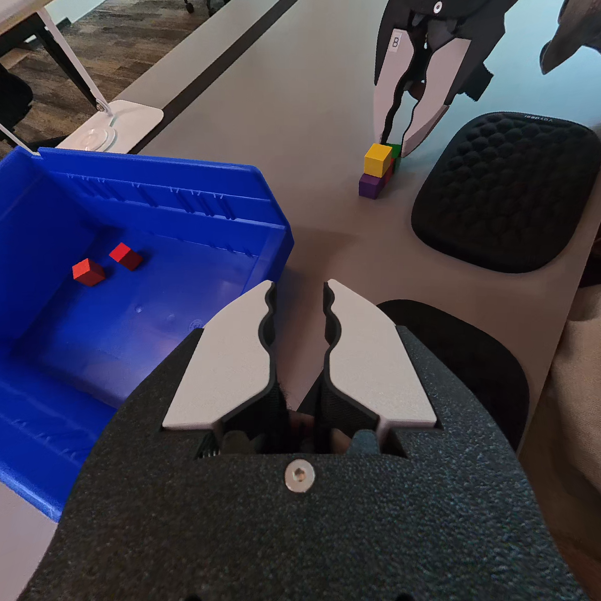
For the spot at (487,230) and the spot at (521,443), which is farther from the camera?
Answer: spot at (487,230)
depth of the spot at (453,386)
Answer in millimetres. Leave out the unit.
Answer: 72
What's the 3D distance the spot at (481,478) to the spot at (487,230)? Answer in millimetres. Leave out the unit.
Answer: 226
What's the camera depth reading for the spot at (441,44)? Answer in millimetres. Leave out the unit.
Answer: 210
From the camera, how far is the spot at (278,274)? Answer in millimetres. Leave out the unit.
Answer: 222
Is the spot at (545,114) nearer the camera than the spot at (481,478) is? Write 1 for yes and 0 for no.
Answer: 0
